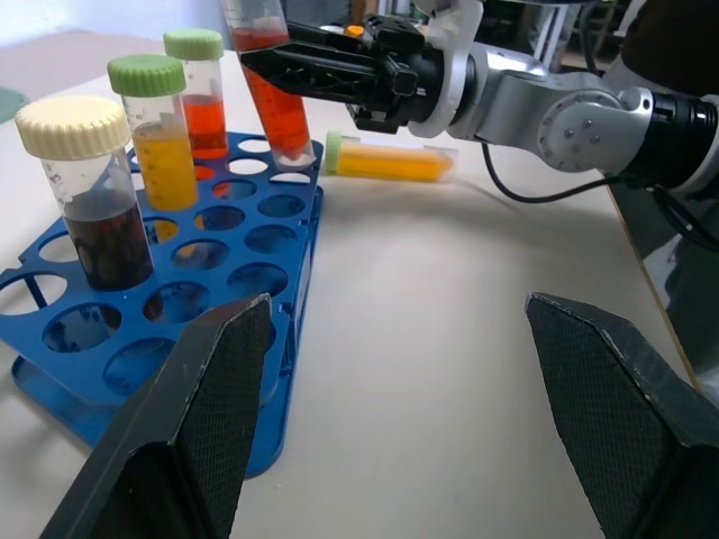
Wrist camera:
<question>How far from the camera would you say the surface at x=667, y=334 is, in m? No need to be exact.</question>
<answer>0.27m</answer>
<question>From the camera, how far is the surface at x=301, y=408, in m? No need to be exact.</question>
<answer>0.21m</answer>
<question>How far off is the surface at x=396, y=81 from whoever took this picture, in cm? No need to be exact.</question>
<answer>25cm</answer>
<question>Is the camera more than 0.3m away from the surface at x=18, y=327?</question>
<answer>no</answer>
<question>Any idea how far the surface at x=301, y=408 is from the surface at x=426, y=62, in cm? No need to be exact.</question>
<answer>21cm</answer>
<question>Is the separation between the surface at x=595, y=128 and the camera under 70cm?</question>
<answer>yes</answer>
